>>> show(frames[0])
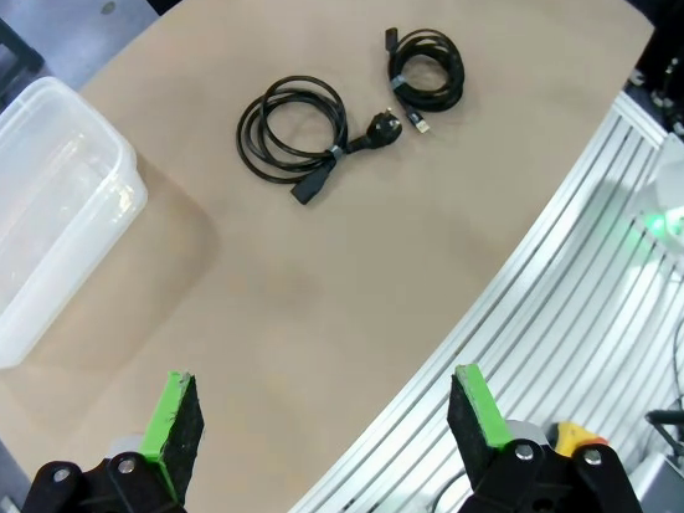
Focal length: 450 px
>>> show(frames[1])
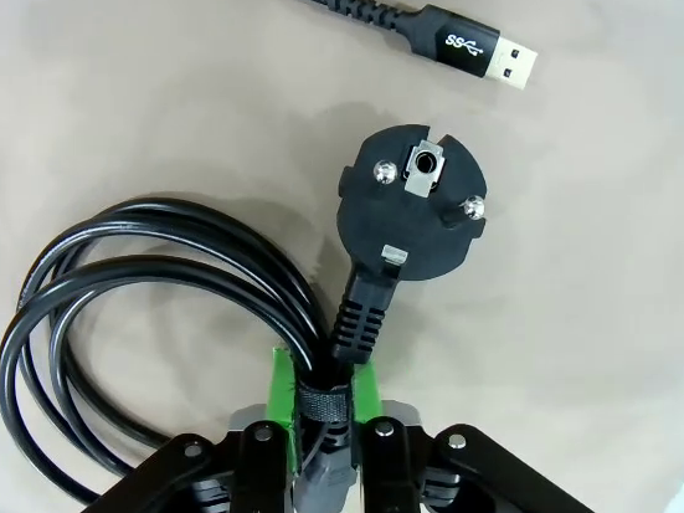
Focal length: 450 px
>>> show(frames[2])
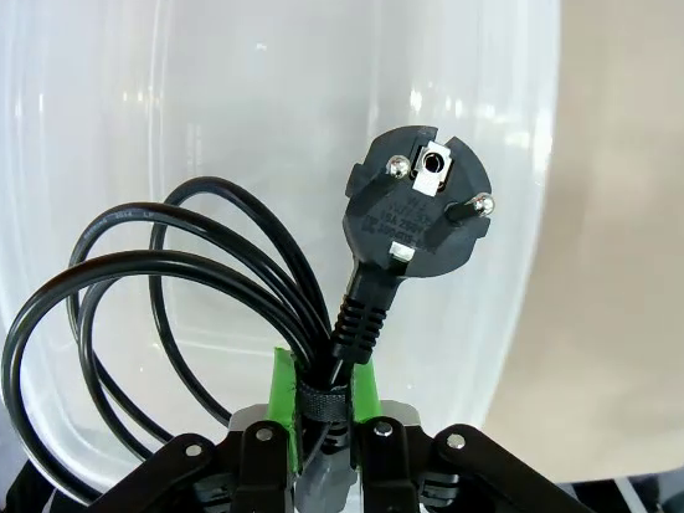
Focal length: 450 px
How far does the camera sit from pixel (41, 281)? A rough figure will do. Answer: Pixel (41, 281) sits about 18 cm away.
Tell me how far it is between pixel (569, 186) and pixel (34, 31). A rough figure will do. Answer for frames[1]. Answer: Best guess: 19 cm.
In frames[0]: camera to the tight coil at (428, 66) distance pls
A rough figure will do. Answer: That's 56 cm.
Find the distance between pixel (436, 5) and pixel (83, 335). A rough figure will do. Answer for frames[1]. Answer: 17 cm
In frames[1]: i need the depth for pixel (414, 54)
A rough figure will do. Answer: That's 12 cm.
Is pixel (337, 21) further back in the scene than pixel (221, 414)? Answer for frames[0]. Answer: yes
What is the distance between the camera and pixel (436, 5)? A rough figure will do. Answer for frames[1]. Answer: I'd estimate 12 cm.
